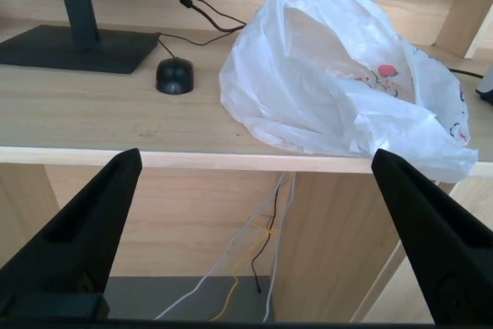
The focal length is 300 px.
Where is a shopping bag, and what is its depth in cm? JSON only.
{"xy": [338, 82], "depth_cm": 23.7}
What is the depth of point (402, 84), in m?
0.421
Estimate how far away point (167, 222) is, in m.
1.054
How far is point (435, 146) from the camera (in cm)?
21.9
